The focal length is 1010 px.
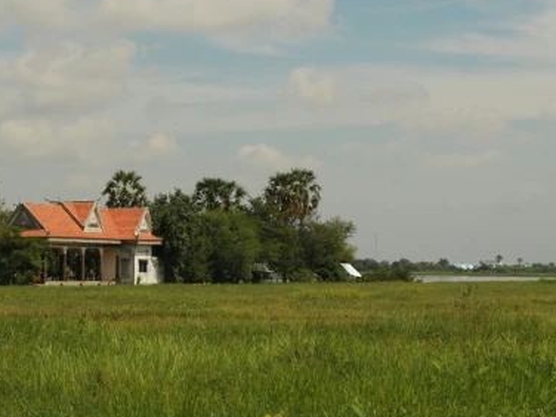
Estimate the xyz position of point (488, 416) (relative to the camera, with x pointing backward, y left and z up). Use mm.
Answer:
(-8357, -1768, -1743)

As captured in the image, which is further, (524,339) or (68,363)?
(524,339)

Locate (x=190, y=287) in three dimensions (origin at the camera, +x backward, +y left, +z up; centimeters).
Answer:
(-4881, 424, -382)

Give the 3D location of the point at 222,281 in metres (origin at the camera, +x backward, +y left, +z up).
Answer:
(-65.86, 3.61, -4.78)

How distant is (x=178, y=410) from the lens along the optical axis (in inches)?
336

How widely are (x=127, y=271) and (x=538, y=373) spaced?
2145 inches

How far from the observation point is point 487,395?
31.2 ft

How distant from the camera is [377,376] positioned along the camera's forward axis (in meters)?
10.5

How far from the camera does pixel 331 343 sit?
13306 millimetres

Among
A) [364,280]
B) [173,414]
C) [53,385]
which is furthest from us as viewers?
[364,280]

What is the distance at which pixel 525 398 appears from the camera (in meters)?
9.43

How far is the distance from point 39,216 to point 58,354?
48.1 meters

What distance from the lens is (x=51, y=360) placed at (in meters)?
11.7

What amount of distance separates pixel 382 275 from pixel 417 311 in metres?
52.8

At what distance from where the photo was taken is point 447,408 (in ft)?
28.7

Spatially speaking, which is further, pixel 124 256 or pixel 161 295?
pixel 124 256

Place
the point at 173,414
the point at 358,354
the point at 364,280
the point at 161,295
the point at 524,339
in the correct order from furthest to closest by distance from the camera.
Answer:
the point at 364,280 > the point at 161,295 > the point at 524,339 > the point at 358,354 > the point at 173,414

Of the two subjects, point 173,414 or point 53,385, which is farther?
point 53,385

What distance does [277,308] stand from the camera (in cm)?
2756

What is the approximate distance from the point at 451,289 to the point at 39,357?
1607 inches

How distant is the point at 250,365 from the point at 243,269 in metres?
54.0

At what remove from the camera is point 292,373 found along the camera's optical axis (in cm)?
1058

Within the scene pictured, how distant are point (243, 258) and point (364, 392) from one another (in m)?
55.8
